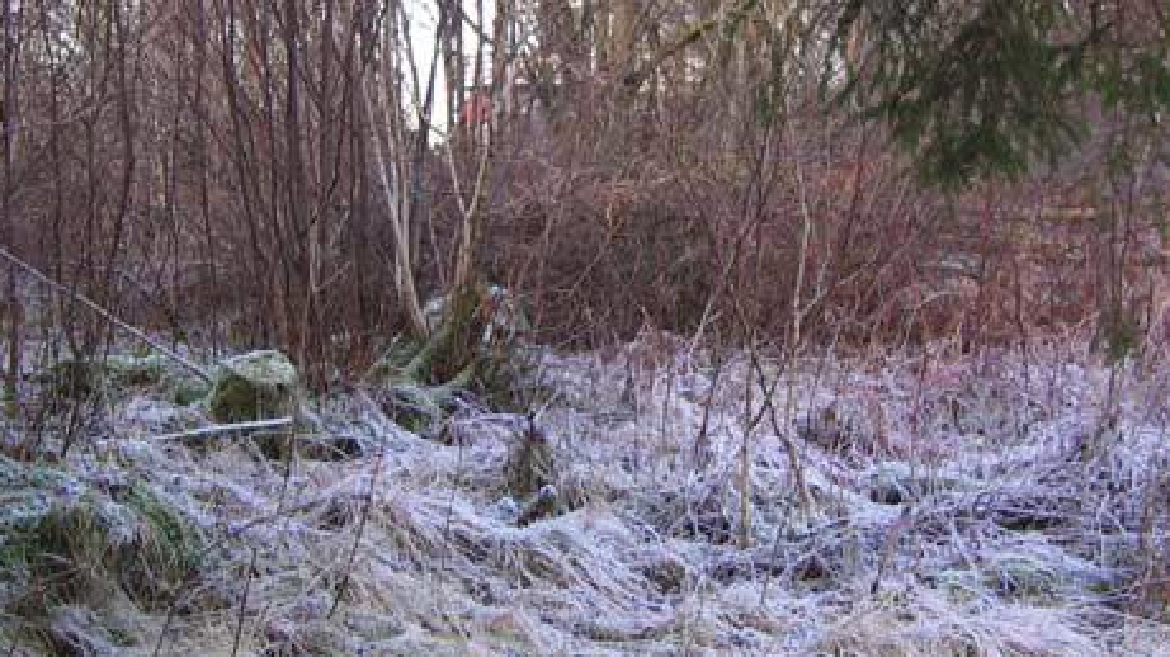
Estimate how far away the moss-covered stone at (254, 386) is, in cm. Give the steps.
Edge pixels: (212, 387), (302, 387)
Actual span ≈ 34.0 cm
Span in pixels = 302 - 212 = 90 px
Focal length ≈ 1370 px
Distance from the camera = focal length · actual span / span in pixels = 1370 · 34.0 / 90 = 517.6 cm
